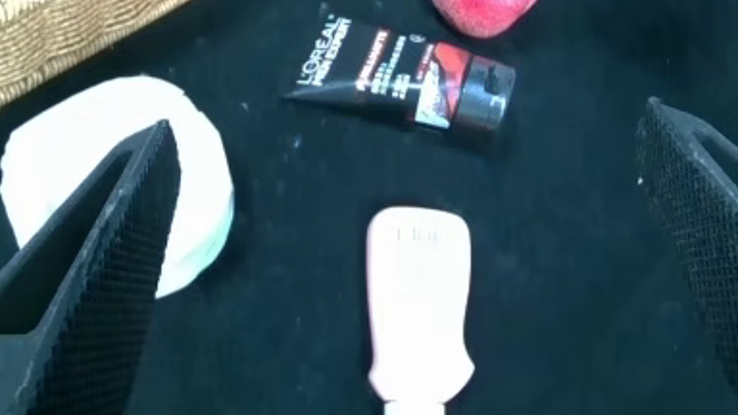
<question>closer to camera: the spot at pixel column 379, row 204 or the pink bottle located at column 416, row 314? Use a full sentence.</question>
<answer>Of the spot at pixel column 379, row 204 and the pink bottle located at column 416, row 314, nearest the camera position is the pink bottle located at column 416, row 314.</answer>
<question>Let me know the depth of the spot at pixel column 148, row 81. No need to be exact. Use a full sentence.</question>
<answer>The camera is separated from the spot at pixel column 148, row 81 by 30 cm.</answer>
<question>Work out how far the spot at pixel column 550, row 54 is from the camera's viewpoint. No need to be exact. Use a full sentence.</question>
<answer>The spot at pixel column 550, row 54 lies at roughly 43 cm from the camera.</answer>
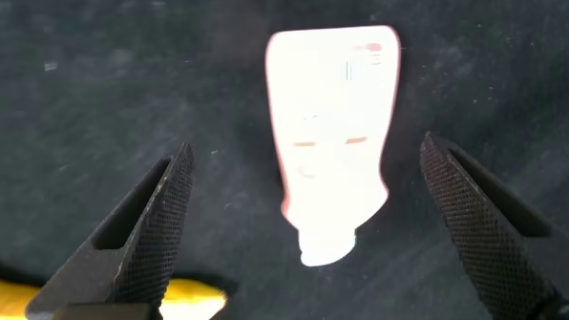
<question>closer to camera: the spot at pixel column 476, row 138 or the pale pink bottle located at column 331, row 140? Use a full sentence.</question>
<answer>Of the spot at pixel column 476, row 138 and the pale pink bottle located at column 331, row 140, nearest the camera position is the pale pink bottle located at column 331, row 140.</answer>
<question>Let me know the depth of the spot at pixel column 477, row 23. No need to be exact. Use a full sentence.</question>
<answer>The camera is separated from the spot at pixel column 477, row 23 by 14 cm.</answer>
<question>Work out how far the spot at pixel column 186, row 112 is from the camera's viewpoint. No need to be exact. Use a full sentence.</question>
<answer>The spot at pixel column 186, row 112 lies at roughly 15 cm from the camera.</answer>
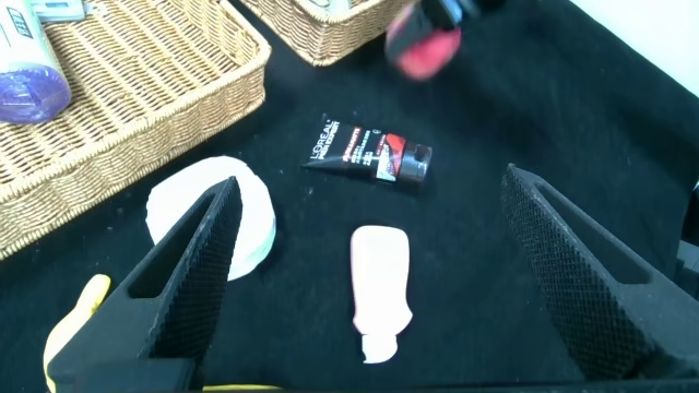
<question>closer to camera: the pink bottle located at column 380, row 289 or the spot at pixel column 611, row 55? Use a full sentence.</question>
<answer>Of the pink bottle located at column 380, row 289 and the spot at pixel column 611, row 55, nearest the camera position is the pink bottle located at column 380, row 289.</answer>
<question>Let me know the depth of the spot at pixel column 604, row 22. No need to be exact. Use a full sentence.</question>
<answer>The camera is separated from the spot at pixel column 604, row 22 by 64 cm.</answer>
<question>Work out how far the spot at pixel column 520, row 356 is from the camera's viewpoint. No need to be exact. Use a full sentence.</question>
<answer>The spot at pixel column 520, row 356 lies at roughly 33 cm from the camera.</answer>
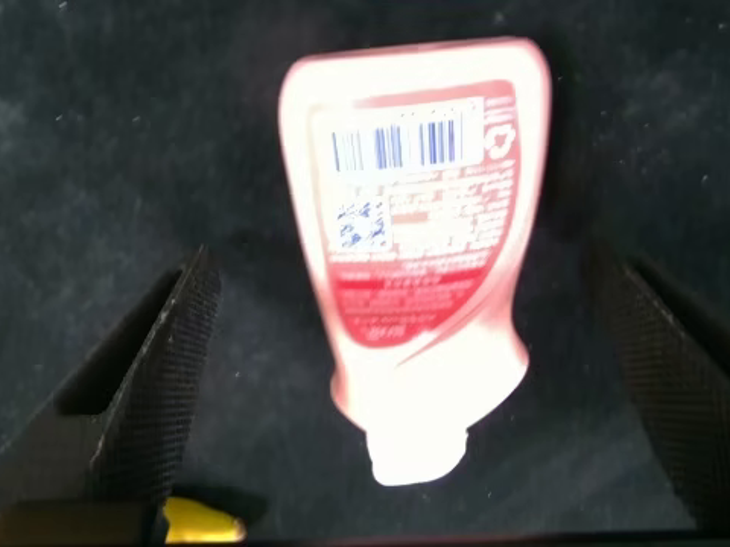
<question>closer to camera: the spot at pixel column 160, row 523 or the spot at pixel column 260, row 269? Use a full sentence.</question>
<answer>Of the spot at pixel column 160, row 523 and the spot at pixel column 260, row 269, nearest the camera position is the spot at pixel column 160, row 523.</answer>
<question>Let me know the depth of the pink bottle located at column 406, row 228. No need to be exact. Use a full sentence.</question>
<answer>The camera is separated from the pink bottle located at column 406, row 228 by 10 cm.</answer>
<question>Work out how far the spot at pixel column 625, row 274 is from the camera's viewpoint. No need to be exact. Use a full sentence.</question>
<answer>The spot at pixel column 625, row 274 lies at roughly 10 cm from the camera.</answer>
